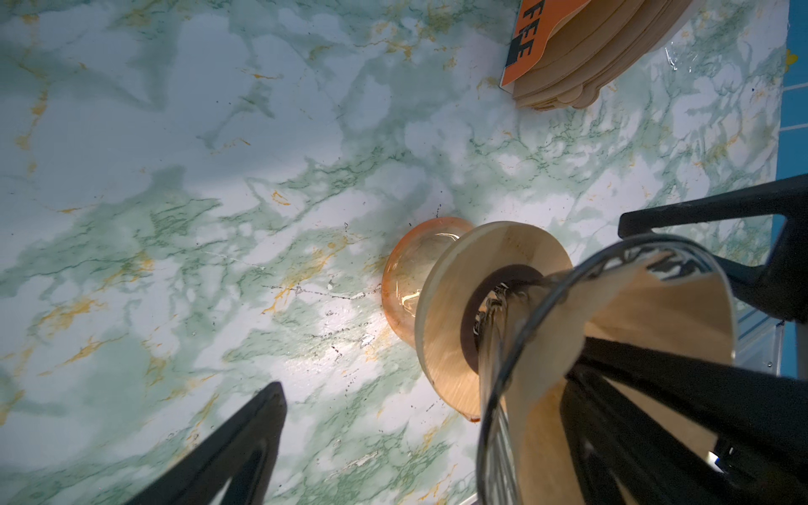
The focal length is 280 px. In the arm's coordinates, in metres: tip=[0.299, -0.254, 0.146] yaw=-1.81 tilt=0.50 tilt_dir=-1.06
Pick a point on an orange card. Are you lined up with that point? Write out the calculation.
Orange card: at (528, 34)
Spot straight below the gripper: (353, 281)
Offset right in the picture ≈ 0.133 m
Offset up in the picture ≈ 0.176 m
Picture right, in the arm's axes = (cos(yaw), sin(yaw)) = (cos(-1.81), sin(-1.81)) = (-0.237, -0.972)
Picture up, in the arm's axes = (-sin(yaw), cos(yaw)) = (0.972, -0.237)
Move = offset right × picture right + offset up × picture up = 0.133 × (-0.237, -0.972) + 0.176 × (0.972, -0.237) = (0.140, -0.171) m
Target = tip + move = (0.299, -0.254) + (0.140, -0.171) = (0.439, -0.425) m
Length of the move = √(0.140² + (-0.171)²) = 0.221 m
Lined up (within 0.02 m)? 0.221 ≥ 0.02, so no
